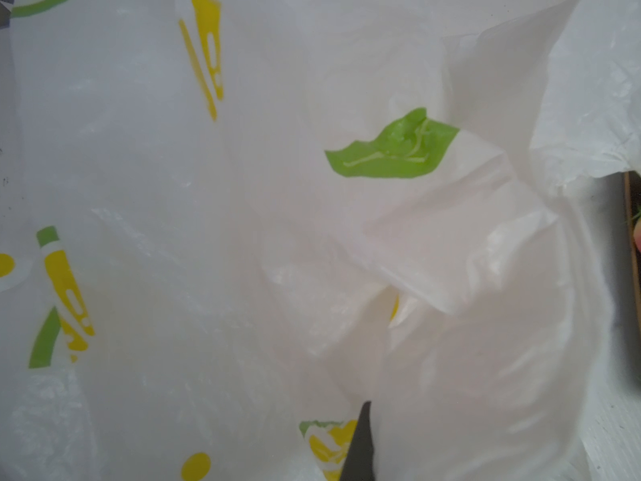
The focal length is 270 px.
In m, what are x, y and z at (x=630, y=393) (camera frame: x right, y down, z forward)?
(0.222, 0.102, 0.155)

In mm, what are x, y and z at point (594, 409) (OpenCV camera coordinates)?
(193, 111, 157)

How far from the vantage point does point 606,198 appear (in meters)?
0.194

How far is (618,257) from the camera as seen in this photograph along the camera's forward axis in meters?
0.182

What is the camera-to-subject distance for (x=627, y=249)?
0.601 feet

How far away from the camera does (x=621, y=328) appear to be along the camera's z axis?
168 mm

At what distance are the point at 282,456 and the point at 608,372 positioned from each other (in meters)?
0.242

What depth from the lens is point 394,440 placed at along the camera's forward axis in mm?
71

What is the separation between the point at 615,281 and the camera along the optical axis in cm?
17.8

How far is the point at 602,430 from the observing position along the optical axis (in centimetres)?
15.3

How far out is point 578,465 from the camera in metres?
0.148

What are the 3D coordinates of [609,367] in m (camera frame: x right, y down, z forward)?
(0.212, 0.087, 0.163)

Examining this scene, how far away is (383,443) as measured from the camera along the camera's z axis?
6.6 centimetres
